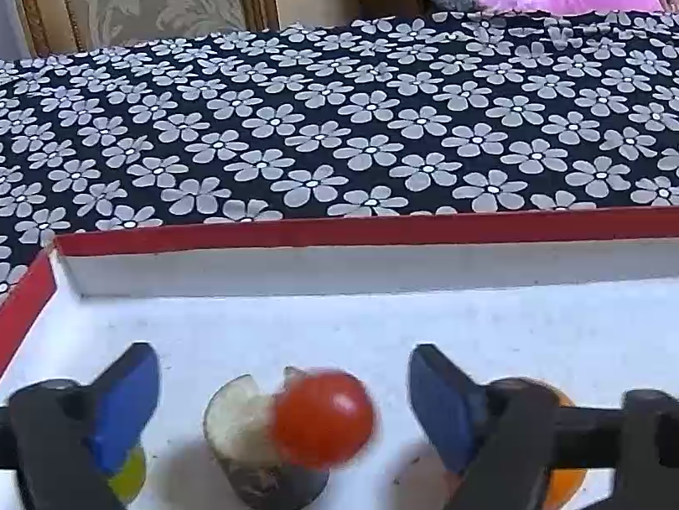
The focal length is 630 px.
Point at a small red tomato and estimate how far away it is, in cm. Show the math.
Position in the image: (320, 412)
Endpoints: (272, 419), (374, 419)
Span in the image = 374 - 272 = 102 px
Physical span ≈ 2.4 cm
Distance = focal length * physical span / span in the image = 630 * 2.4 / 102 = 14.8 cm
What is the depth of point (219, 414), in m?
0.174
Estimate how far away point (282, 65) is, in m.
0.477
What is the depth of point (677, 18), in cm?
46.8
